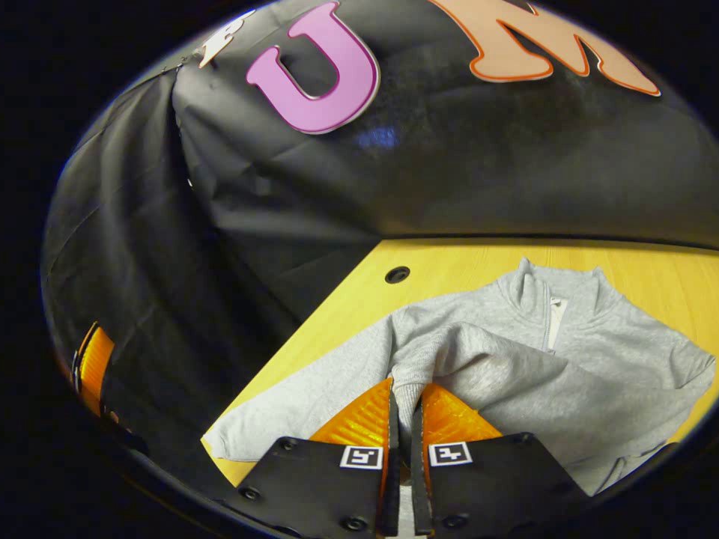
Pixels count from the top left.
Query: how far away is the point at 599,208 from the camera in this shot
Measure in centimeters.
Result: 22.0 centimeters
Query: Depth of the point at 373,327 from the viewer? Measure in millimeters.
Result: 394 millimeters
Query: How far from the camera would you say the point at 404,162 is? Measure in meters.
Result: 0.378 meters
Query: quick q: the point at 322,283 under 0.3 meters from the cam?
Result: No
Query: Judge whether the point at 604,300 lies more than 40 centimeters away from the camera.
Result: No
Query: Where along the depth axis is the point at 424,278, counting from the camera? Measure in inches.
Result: 17.7 inches
